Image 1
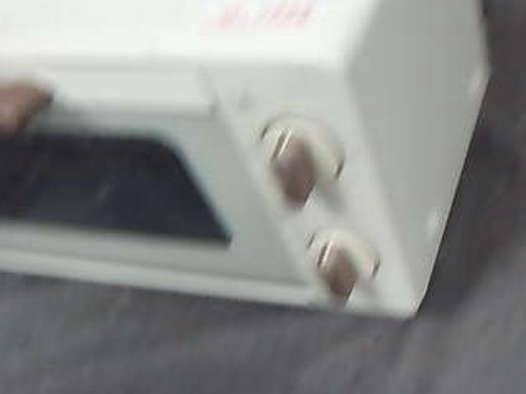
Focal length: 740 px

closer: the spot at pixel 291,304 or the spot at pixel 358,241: spot at pixel 358,241
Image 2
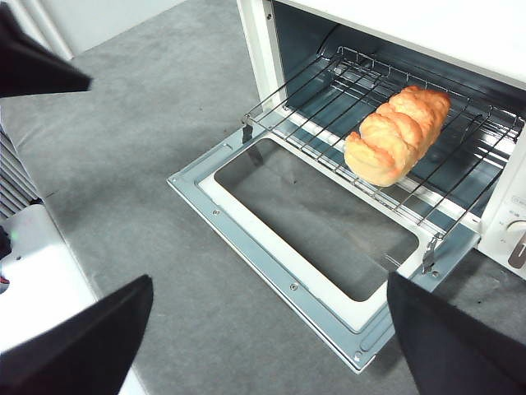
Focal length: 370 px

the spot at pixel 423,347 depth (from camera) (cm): 9.8
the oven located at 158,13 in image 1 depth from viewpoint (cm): 33.2
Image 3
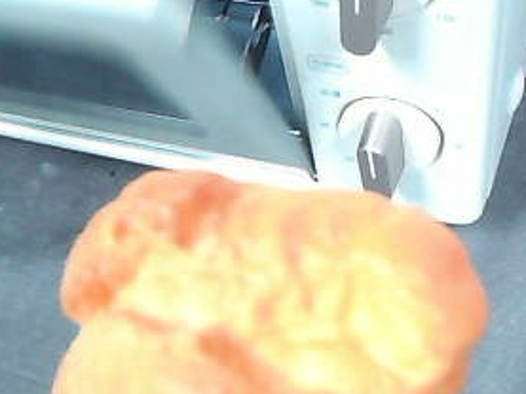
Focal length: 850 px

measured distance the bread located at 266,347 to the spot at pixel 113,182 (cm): 32.6
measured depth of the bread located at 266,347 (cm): 9.4
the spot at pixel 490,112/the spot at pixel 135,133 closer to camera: spot at pixel 490,112
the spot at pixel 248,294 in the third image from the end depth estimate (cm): 44.4
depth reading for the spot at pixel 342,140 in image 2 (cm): 42.4
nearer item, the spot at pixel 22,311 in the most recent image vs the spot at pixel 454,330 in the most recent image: spot at pixel 454,330 in the most recent image
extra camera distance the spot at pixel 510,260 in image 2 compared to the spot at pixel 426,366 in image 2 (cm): 19.5
